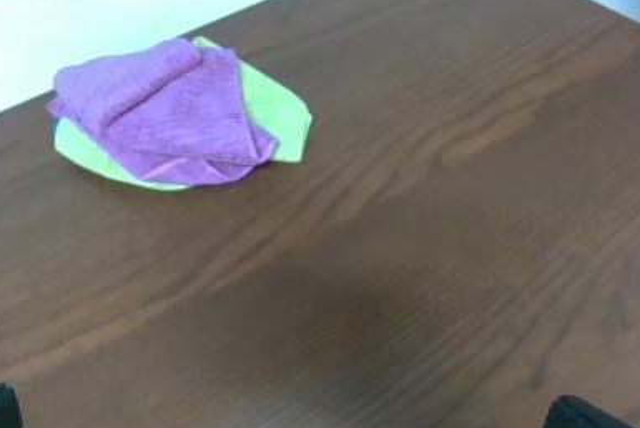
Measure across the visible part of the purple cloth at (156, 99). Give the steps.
Physical size ≈ 12.1 cm
Edge pixels: (144, 51), (177, 182)
Size in pixels = √((177 - 144)² + (182 - 51)²) = 135 px
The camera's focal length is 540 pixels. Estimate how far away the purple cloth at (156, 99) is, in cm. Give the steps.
Depth = focal length · physical size / size in pixels = 540 · 12.1 / 135 = 48.4 cm
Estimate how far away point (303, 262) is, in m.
0.415
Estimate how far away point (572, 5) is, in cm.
56.6
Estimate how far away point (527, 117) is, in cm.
47.6
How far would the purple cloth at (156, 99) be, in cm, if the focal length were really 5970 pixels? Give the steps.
Depth = focal length · physical size / size in pixels = 5970 · 12.1 / 135 = 535.1 cm
